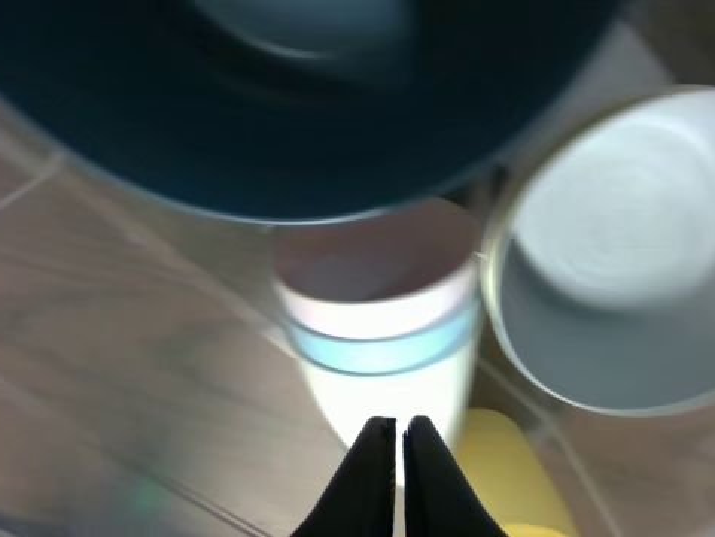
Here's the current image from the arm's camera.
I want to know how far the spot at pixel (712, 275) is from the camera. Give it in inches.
8.1 inches.
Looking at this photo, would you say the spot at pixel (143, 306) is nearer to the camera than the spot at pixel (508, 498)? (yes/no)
No.
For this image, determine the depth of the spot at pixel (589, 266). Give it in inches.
9.1 inches.
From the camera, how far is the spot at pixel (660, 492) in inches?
11.7 inches.
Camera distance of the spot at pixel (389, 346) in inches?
6.5 inches.
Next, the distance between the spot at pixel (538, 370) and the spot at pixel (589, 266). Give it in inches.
2.8 inches.
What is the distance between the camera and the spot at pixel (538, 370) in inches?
7.5 inches.
